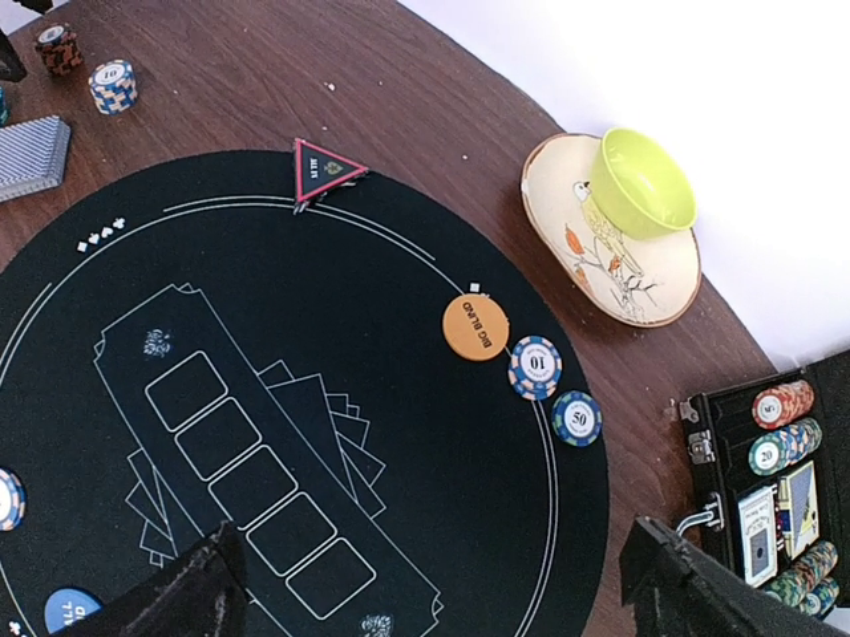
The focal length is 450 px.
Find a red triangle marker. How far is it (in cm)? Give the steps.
Location: (323, 169)
Edge pixels: (296, 176), (363, 176)
Size in pixels = 363 - 296 = 67 px
Actual size ~ 5.0 cm
Depth = focal length * actual size / size in pixels = 450 * 5.0 / 67 = 33.6 cm
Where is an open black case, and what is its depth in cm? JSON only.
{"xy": [777, 491], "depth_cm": 33.3}
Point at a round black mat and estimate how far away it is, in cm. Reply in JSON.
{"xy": [399, 438], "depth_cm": 27.2}
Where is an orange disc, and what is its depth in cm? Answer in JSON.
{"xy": [476, 327], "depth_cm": 31.2}
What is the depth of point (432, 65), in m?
0.42
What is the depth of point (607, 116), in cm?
40.3
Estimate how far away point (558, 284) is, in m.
0.35
